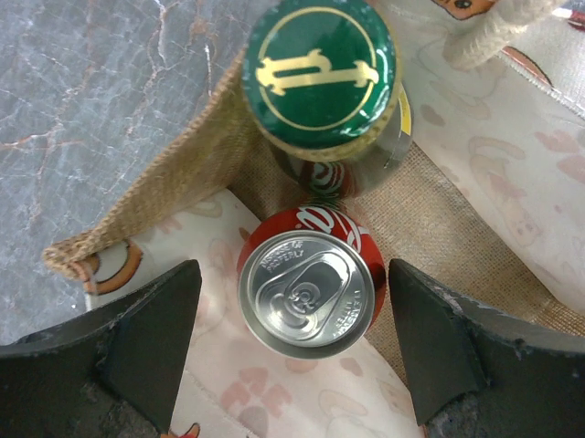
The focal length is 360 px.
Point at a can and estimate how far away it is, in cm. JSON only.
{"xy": [312, 287], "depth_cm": 13.6}
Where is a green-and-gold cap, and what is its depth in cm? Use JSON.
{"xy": [320, 72], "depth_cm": 5.4}
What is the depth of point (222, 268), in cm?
17.9
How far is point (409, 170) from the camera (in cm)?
23.1
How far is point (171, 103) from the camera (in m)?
0.247
